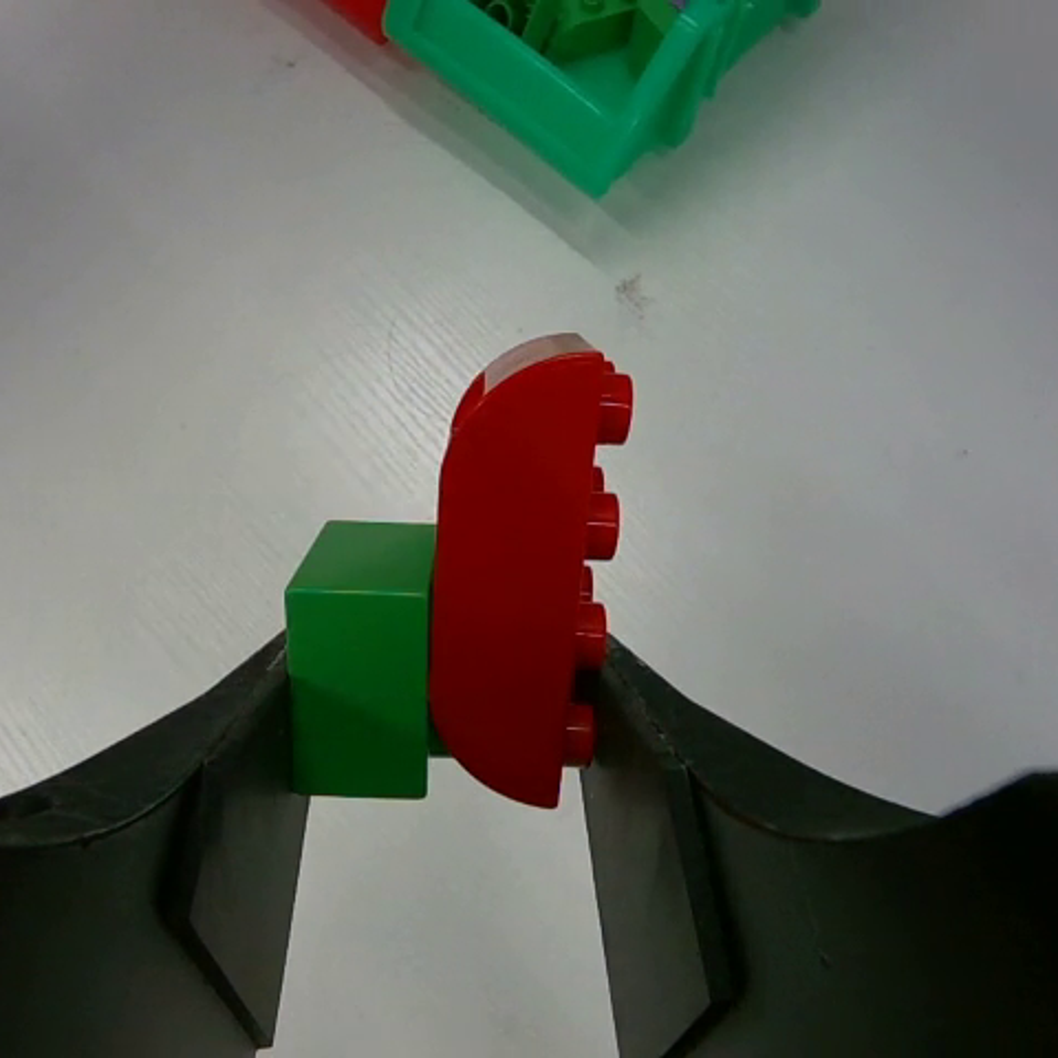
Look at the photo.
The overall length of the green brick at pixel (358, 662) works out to 4.3 cm.
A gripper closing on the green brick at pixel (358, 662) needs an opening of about 2.0 cm.
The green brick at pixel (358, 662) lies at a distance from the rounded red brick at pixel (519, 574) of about 2.6 cm.
